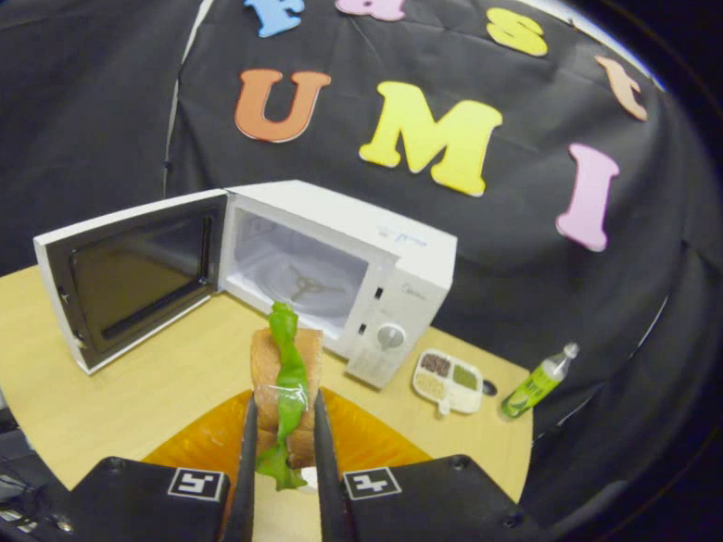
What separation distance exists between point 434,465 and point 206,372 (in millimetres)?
429

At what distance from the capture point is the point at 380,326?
443mm

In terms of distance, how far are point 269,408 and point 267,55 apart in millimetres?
1056

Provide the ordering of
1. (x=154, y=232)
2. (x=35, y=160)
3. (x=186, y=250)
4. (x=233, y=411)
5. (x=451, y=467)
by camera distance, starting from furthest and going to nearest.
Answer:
(x=35, y=160) > (x=186, y=250) > (x=154, y=232) > (x=233, y=411) > (x=451, y=467)

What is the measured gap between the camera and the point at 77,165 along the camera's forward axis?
651 millimetres

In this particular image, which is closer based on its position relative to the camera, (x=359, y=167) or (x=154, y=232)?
(x=154, y=232)

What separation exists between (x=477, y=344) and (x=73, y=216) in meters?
1.540

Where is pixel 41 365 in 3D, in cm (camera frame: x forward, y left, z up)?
(23.3, 47.8, -17.5)

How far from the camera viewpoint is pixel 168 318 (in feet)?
1.472

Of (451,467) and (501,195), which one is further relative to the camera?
(501,195)

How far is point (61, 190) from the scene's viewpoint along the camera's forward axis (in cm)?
66.1

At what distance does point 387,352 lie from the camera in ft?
1.499

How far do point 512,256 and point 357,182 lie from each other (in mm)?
496

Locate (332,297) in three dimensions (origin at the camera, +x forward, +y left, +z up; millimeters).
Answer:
(649, 63, -67)

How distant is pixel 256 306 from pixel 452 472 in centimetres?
55.7

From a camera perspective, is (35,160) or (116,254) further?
(35,160)

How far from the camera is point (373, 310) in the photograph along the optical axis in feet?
1.558

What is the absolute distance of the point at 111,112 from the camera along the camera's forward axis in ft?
2.012

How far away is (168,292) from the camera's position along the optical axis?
1.472 ft

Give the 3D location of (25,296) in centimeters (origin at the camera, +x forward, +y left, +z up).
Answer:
(31.7, 68.8, -5.9)

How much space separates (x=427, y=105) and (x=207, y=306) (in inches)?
32.10

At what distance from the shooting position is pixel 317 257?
75.9 cm

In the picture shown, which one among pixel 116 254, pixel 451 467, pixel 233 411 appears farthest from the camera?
pixel 116 254
